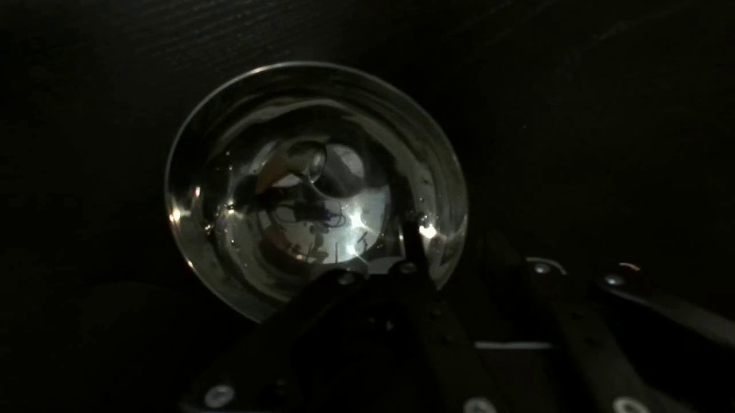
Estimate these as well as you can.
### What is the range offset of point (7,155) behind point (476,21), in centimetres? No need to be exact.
5

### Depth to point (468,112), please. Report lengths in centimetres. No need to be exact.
21

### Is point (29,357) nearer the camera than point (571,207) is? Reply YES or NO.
NO

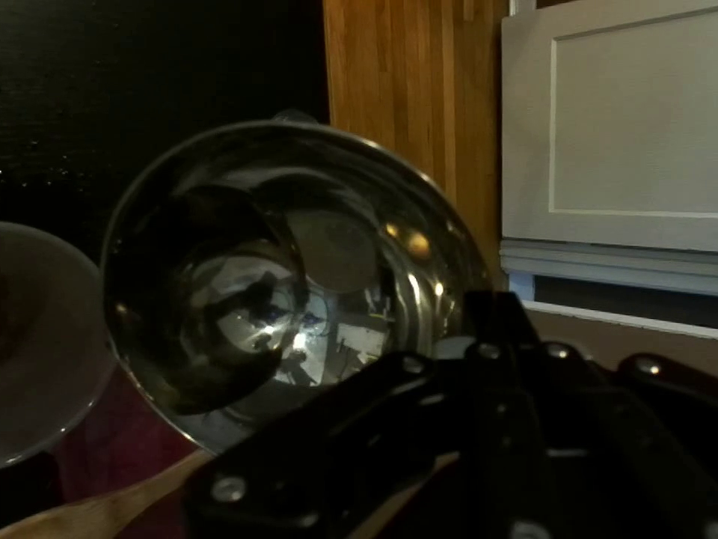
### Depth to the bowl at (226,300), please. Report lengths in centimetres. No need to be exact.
20

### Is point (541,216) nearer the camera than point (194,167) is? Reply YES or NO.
NO

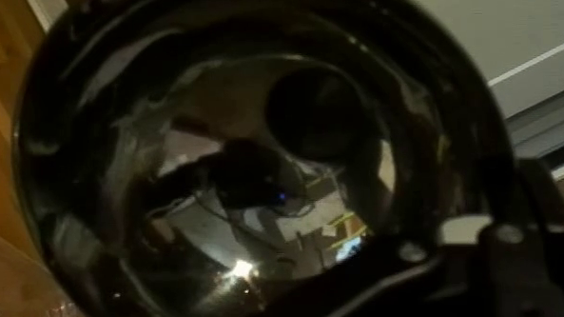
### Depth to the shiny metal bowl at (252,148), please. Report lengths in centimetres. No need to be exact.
21

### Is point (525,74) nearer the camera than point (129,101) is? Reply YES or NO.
NO

